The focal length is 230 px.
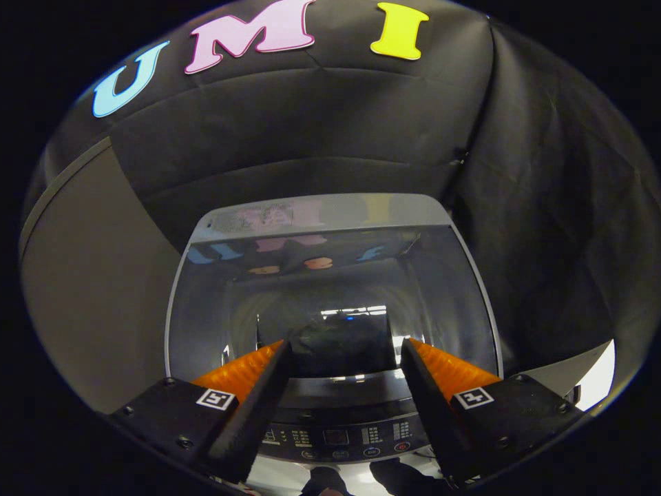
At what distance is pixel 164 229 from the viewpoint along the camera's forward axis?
748 millimetres

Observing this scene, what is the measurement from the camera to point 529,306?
1.698ft

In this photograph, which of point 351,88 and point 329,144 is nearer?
point 351,88

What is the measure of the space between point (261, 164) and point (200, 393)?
0.70 meters

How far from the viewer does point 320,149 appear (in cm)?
62.9

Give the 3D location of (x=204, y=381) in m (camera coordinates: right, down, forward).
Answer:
(-0.068, 0.077, 0.083)

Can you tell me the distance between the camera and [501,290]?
0.65 meters

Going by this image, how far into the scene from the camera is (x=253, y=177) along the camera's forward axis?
0.67m

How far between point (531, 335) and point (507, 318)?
0.464ft

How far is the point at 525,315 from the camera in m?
0.54

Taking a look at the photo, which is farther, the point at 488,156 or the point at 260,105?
the point at 488,156

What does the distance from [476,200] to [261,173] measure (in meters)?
0.75

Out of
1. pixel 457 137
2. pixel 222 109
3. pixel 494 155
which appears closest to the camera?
pixel 222 109

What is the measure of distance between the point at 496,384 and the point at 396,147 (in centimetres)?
75.2

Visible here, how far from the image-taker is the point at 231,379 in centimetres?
9.2

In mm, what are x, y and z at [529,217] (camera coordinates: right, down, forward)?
(603, -119, 483)

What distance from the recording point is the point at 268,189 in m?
0.72

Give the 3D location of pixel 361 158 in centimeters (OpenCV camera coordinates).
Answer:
(9.6, -33.3, 67.0)

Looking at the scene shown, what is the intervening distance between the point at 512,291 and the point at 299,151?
0.90 m

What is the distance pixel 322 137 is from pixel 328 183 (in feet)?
0.63

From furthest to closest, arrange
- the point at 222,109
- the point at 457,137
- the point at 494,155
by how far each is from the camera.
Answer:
1. the point at 457,137
2. the point at 494,155
3. the point at 222,109

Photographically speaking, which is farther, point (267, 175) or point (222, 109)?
point (267, 175)

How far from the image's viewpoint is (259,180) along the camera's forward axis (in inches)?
26.92
